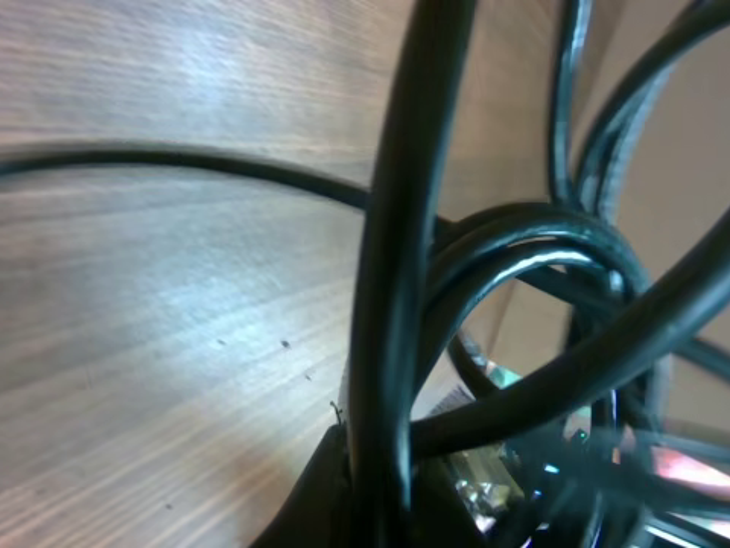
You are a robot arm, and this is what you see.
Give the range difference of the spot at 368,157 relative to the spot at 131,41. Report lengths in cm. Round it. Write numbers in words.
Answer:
fifteen centimetres
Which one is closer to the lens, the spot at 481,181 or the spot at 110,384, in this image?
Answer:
the spot at 110,384
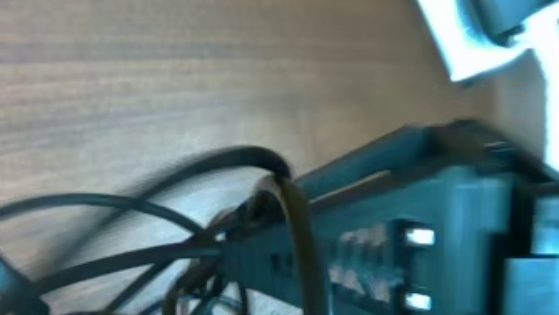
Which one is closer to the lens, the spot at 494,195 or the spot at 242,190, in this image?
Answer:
the spot at 494,195
